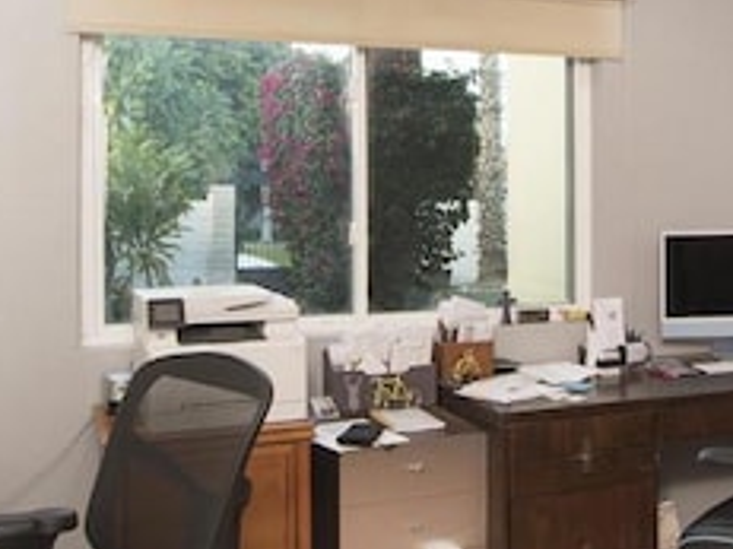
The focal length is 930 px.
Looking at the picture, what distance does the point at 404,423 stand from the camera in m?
2.81

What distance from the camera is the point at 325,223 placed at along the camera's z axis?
3.21m

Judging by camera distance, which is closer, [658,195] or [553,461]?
[553,461]

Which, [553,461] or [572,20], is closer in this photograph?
[553,461]

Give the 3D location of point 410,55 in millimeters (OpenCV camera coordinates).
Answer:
(166, -789, 3266)

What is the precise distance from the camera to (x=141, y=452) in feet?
6.71

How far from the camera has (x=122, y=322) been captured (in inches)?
118

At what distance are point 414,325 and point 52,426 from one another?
120 centimetres

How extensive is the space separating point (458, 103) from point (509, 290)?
28.7 inches

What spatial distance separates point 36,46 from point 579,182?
1925 millimetres

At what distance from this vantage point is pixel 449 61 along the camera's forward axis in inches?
131

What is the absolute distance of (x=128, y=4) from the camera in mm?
2808

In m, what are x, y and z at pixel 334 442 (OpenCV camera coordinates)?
(-0.08, 0.47, 2.67)

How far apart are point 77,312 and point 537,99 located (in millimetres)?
1811

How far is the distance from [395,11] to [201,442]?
5.76ft

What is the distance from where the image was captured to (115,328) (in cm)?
297

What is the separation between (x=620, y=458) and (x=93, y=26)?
2047mm

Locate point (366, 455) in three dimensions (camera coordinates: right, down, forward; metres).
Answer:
(0.01, 0.51, 2.68)

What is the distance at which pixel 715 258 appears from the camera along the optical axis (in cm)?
332

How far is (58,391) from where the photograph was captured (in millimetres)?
2850
